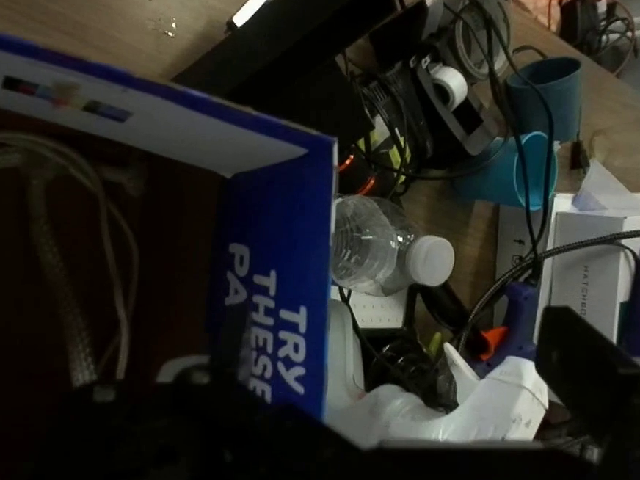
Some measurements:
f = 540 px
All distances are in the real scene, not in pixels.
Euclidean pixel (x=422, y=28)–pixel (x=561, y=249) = 0.251 m
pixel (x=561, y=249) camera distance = 0.539 m
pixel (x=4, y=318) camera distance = 0.337 m
